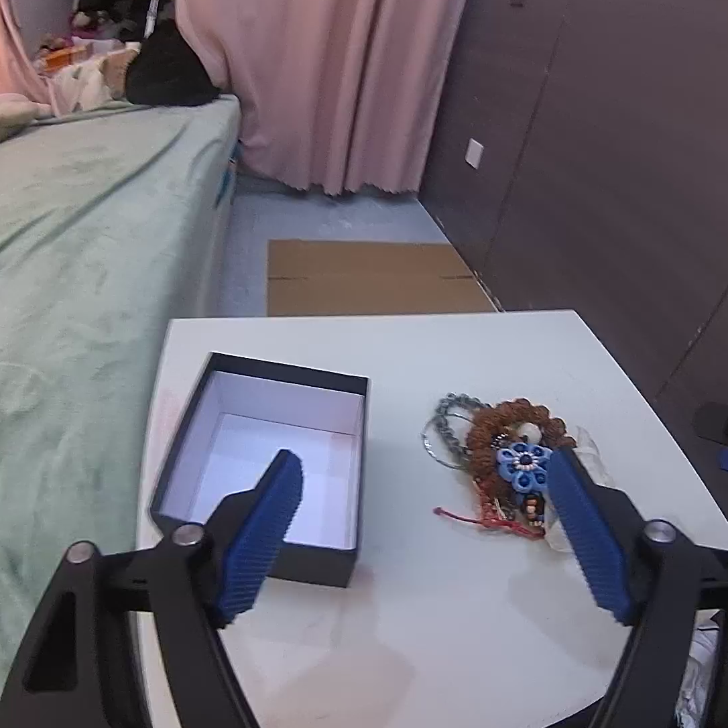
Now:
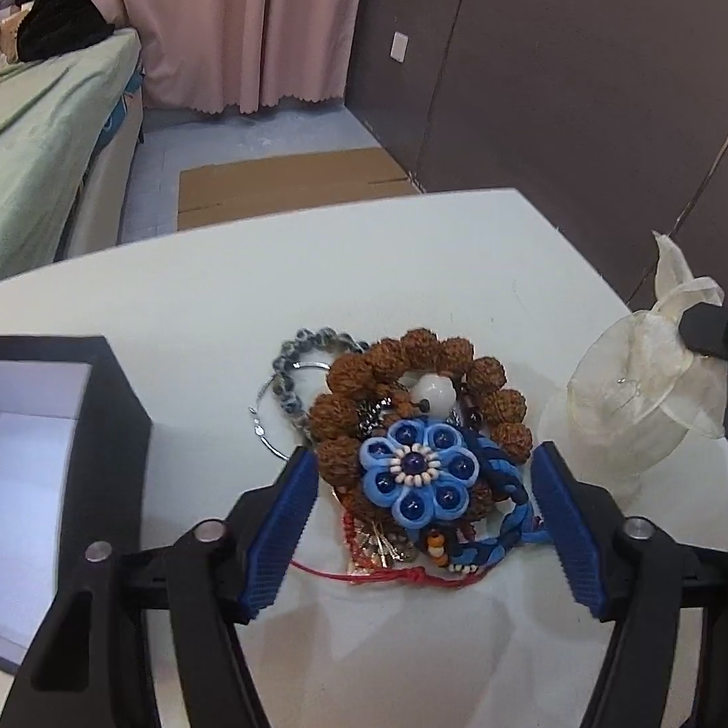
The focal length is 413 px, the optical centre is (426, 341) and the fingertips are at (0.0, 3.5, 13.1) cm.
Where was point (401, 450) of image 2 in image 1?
[519, 454]
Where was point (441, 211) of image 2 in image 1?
[519, 325]
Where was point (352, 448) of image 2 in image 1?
[492, 452]
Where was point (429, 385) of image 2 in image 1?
[527, 428]
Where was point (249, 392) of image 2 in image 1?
[417, 426]
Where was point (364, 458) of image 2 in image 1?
[499, 457]
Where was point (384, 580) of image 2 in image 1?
[498, 528]
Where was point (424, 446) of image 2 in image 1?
[530, 453]
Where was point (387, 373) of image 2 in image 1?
[507, 419]
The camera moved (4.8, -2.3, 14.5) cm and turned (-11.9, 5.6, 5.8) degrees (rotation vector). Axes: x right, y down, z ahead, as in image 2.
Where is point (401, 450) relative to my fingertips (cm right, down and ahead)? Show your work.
In image 1: (519, 454)
Lens distortion: small
Corrected for the turn = (519, 454) rotated by (11.9, -5.6, -5.8) degrees = (481, 357)
Shift in y = 357 − 450 = -93 px
Pixels from centre = 357 − 341 = 16 px
Depth = (focal length × move down − pixels from centre × move ahead) ÷ shift = (413 × (-2.3) − 16 × 14.5) ÷ (-93) = (-949.9 − 232) ÷ (-93) = -1181.9 ÷ (-93) = 12.7 cm
Right of the camera = (x − centre x) × depth ÷ focal length = (401 − 426) × 12.7 ÷ 413 = -0.8 cm
Down from the camera = (y − centre y) × depth ÷ focal length = (450 − 341) × 12.7 ÷ 413 = 3.4 cm
Offset = (right, down, depth) − fingertips = (-0.8, 3.4, 12.7) − (0.0, 3.5, 13.1) = (-0.8, -0.1, -0.4) cm
Between the fingers? yes
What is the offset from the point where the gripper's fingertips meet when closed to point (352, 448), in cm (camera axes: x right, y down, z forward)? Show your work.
In image 1: (492, 452)
Lens distortion: small
Corrected for the turn = (492, 452) rotated by (11.9, -5.6, -5.8) degrees = (456, 358)
Shift in x = 456 − 352 = 104 px
Pixels from centre = 456 − 426 = 30 px
Depth = (focal length × move right − pixels from centre × move ahead) ÷ shift = (413 × 4.8 − 30 × 14.5) ÷ 104 = (1982.4 − 435) ÷ 104 = 1547.4 ÷ 104 = 14.9 cm
Right of the camera = (x − centre x) × depth ÷ focal length = (352 − 426) × 14.9 ÷ 413 = -2.7 cm
Down from the camera = (y − centre y) × depth ÷ focal length = (448 − 341) × 14.9 ÷ 413 = 3.9 cm
Offset = (right, down, depth) − fingertips = (-2.7, 3.9, 14.9) − (0.0, 3.5, 13.1) = (-2.7, 0.4, 1.8) cm
Between the fingers? no
